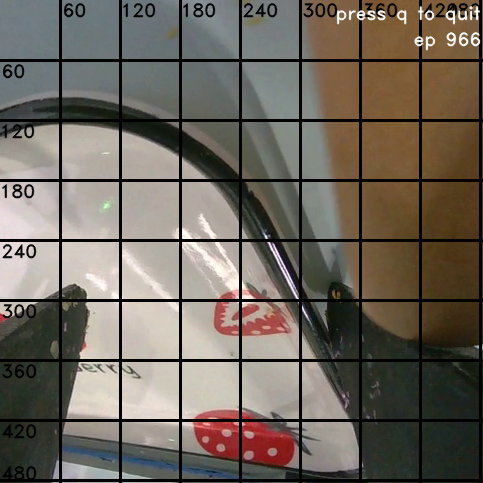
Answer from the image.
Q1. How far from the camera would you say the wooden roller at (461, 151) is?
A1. The camera is 0.087 m from the wooden roller at (461, 151).

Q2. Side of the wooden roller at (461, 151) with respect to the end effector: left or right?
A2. From what I can see, right.

